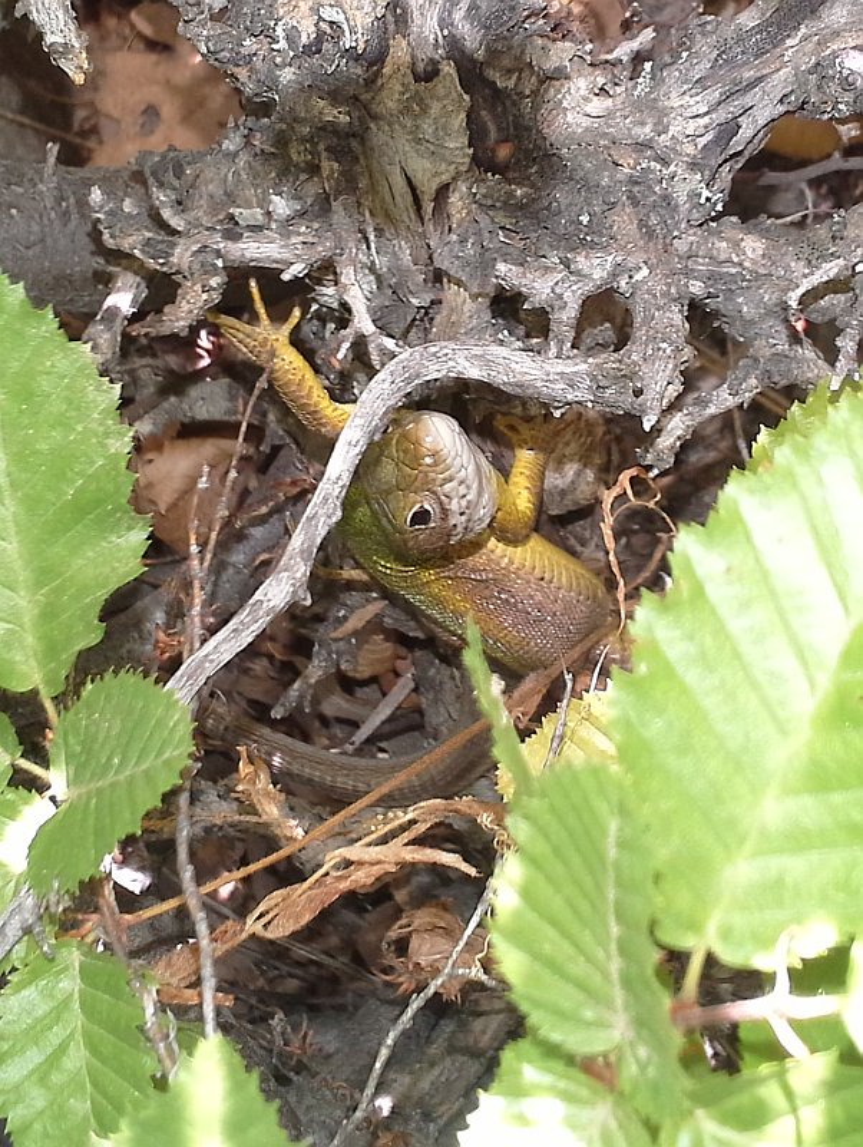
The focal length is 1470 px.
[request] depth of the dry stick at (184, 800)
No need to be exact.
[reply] about 313 mm
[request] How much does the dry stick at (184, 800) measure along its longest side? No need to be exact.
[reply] about 115 mm
